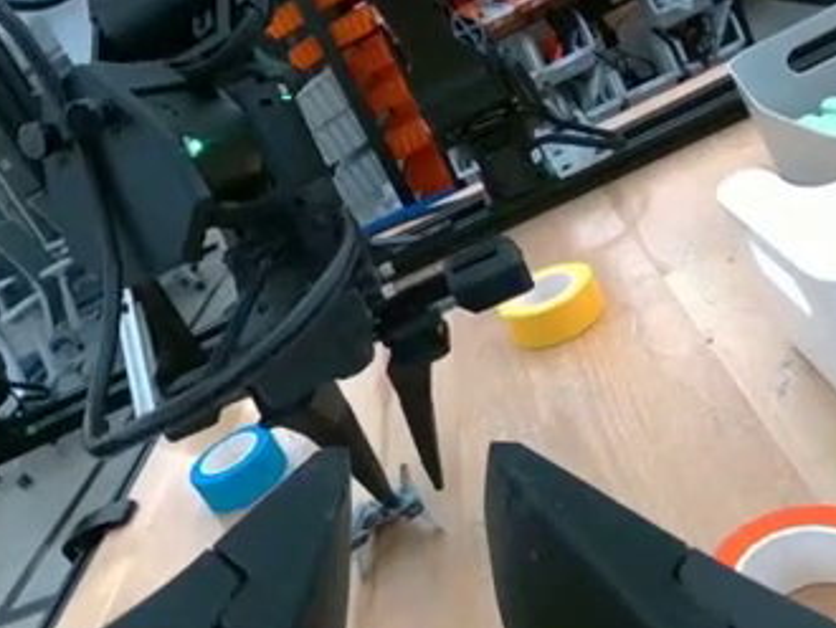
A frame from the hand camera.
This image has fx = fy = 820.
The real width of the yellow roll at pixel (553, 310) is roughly 5.9cm.
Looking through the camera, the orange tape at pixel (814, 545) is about 26.1cm away.
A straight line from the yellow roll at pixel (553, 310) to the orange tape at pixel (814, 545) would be 24.4cm long.
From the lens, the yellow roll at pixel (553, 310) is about 48.9cm away.
